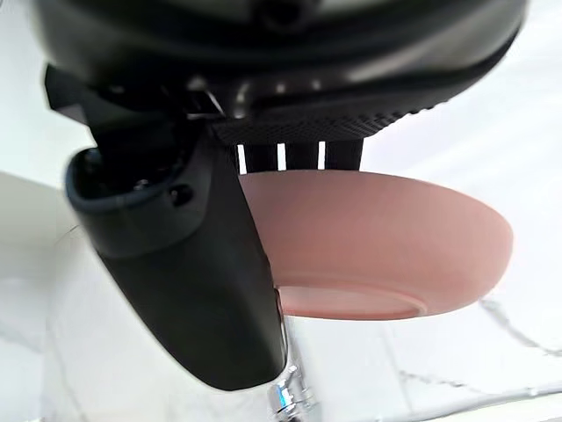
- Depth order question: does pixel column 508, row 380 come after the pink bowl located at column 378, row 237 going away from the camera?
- Yep.
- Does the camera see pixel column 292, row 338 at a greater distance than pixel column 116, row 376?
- Nope.
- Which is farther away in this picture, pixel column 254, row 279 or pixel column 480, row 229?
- Pixel column 480, row 229 is further away.
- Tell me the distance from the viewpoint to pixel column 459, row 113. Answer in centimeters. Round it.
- That's 46 centimetres.
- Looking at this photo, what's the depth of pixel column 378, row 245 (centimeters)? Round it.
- Maybe 8 centimetres.
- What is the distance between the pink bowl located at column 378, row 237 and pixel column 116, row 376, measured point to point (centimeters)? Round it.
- It's about 88 centimetres.
